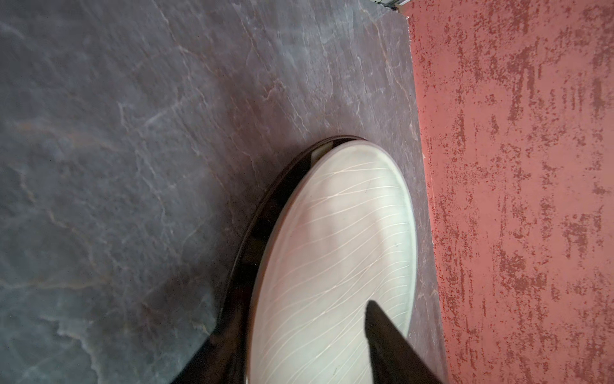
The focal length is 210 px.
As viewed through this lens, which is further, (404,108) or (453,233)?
(453,233)

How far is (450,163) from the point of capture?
14.11 inches

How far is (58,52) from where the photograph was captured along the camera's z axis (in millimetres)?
77

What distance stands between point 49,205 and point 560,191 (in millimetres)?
472

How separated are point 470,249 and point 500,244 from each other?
4.2 centimetres

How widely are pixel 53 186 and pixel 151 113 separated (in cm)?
4.2

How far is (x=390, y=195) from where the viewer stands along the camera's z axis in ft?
0.66

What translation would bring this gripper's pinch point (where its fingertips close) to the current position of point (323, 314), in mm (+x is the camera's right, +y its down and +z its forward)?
(14, 29, 55)

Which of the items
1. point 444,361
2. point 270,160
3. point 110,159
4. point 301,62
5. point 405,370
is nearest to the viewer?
point 405,370

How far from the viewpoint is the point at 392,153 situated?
0.901ft

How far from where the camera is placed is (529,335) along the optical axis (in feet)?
1.17

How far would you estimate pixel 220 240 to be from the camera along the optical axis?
0.12m

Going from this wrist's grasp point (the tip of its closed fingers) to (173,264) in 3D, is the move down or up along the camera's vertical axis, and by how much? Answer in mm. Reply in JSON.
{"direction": "up", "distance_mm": 19}

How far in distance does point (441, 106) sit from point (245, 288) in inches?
15.11

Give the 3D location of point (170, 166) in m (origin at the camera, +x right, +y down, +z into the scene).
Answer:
(-0.062, -0.010, 0.100)

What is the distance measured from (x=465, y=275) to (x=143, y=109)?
51.0 centimetres

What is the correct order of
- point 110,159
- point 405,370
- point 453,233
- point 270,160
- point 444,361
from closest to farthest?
point 405,370, point 110,159, point 270,160, point 453,233, point 444,361

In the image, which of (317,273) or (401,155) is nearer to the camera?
(317,273)

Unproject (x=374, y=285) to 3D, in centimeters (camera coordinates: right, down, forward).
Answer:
(6.3, 8.0, 19.3)

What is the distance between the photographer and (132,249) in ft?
0.30

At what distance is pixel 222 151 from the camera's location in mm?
117

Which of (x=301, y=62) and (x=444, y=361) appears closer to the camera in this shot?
(x=301, y=62)

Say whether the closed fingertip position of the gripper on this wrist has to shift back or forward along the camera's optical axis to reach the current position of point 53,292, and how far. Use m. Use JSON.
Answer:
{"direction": "back", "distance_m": 0.019}

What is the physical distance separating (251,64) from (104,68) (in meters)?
0.07

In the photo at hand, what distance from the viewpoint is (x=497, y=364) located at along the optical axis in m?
0.41

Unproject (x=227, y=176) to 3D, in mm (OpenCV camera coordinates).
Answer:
(-42, -7, 119)

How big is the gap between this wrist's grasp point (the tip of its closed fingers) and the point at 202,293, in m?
0.05
